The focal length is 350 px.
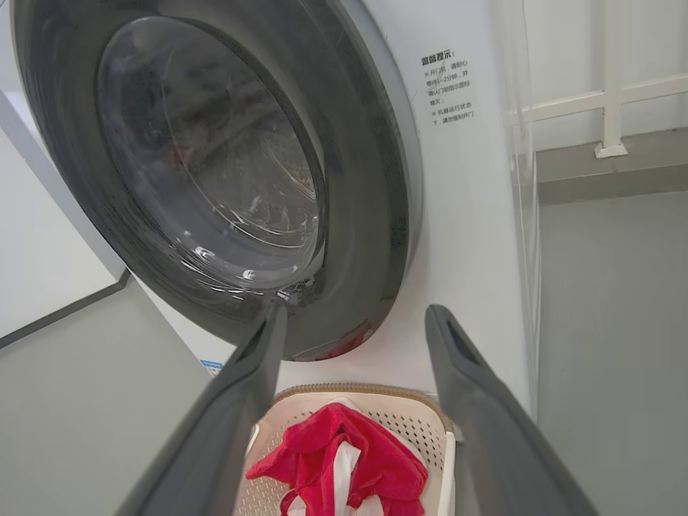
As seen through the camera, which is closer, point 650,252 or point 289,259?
point 289,259

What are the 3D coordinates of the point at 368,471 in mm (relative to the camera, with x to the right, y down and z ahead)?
(29, 257, 422)

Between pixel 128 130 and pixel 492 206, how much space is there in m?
0.422

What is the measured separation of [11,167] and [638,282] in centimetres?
198.4

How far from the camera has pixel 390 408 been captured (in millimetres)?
461

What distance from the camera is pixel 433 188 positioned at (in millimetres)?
284

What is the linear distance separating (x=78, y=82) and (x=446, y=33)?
36.7cm

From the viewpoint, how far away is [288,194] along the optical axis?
1.333 ft

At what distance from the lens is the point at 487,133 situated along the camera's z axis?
0.245 m

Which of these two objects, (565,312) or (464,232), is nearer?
(464,232)

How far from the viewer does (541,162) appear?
0.977 m

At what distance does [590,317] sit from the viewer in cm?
60.6

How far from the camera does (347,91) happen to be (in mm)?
223

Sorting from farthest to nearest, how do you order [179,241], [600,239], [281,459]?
[600,239], [179,241], [281,459]

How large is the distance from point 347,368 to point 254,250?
206 mm

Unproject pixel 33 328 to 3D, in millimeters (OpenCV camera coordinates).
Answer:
(-1366, 311, 1504)

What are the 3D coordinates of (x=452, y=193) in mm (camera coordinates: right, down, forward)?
(86, -51, 279)

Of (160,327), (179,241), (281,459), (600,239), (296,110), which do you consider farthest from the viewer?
(160,327)

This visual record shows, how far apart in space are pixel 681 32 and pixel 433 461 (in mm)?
1101

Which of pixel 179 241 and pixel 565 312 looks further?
pixel 565 312

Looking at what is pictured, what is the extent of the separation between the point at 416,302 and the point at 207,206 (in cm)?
32.7

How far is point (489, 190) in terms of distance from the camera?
0.266 m

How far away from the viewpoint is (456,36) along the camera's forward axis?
0.219 metres
